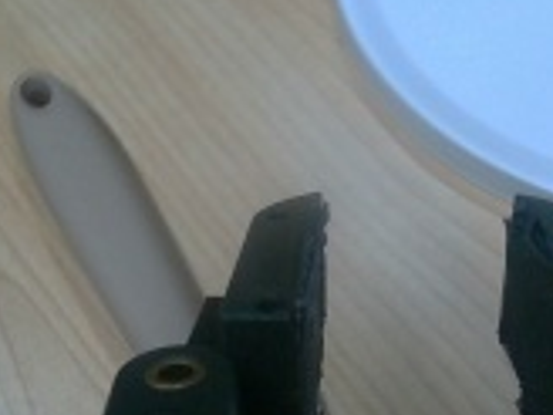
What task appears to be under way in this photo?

An open gripper is positioned over a tabletop, possibly to handle one of the items there, although the exact task is not clear.

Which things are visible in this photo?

The photo shows a beige-grey handle with a hole near its end, part of a pale round plate-like object, two dark gripper jaws and a wood-grain surface.

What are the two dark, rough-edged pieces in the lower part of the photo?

The jaws of the gripper.

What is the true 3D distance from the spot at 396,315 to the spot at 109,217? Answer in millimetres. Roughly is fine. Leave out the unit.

83

